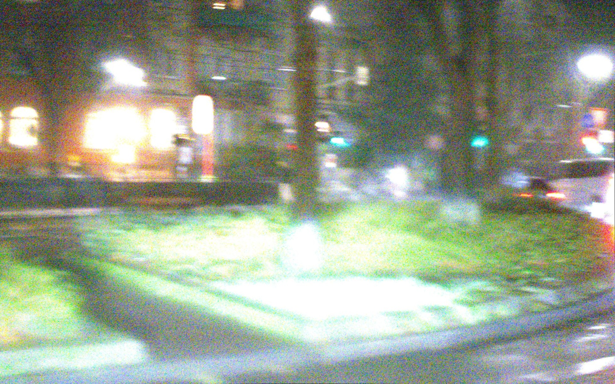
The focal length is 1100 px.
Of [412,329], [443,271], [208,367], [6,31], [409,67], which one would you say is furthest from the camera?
[409,67]

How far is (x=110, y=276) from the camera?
1341 cm

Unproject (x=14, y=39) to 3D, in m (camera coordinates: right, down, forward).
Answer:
(-16.03, -8.14, 60.38)

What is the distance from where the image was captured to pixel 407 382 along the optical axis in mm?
8270

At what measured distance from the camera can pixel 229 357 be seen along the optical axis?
849 cm

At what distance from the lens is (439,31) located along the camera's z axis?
17292 millimetres

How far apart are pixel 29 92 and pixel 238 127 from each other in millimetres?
12421

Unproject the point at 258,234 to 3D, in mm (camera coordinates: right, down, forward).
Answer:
(-618, 614, 14631)

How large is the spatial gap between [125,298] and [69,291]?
3.28 metres

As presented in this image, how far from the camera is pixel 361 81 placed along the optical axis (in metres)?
74.4

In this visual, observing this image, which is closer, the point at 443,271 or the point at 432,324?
the point at 432,324

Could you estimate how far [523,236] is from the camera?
16.6 meters

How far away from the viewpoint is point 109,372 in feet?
25.3

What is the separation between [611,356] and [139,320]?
417 cm

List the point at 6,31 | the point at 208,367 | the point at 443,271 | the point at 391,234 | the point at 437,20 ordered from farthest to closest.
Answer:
the point at 6,31 > the point at 437,20 > the point at 391,234 > the point at 443,271 > the point at 208,367

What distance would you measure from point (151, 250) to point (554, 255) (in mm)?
5212

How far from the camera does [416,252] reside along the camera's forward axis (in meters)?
14.0

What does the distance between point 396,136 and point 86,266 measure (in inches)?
2202

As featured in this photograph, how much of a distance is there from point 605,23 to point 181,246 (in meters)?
10.4

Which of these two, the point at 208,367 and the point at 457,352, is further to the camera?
the point at 457,352

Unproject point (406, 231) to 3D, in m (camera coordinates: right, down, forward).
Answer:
(1.46, 0.62, 15.93)

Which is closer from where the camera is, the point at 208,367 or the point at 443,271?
the point at 208,367

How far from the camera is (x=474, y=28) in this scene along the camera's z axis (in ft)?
58.6
